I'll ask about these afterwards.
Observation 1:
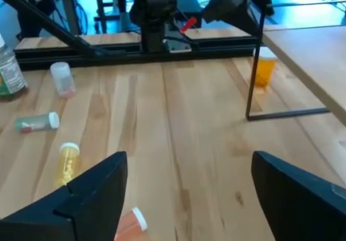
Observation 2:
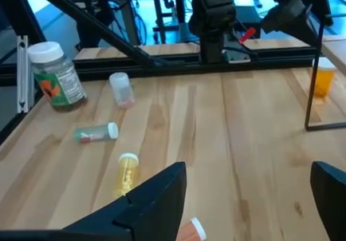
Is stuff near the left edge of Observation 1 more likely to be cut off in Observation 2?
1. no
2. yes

1

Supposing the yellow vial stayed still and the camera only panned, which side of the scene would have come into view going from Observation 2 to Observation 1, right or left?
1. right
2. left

1

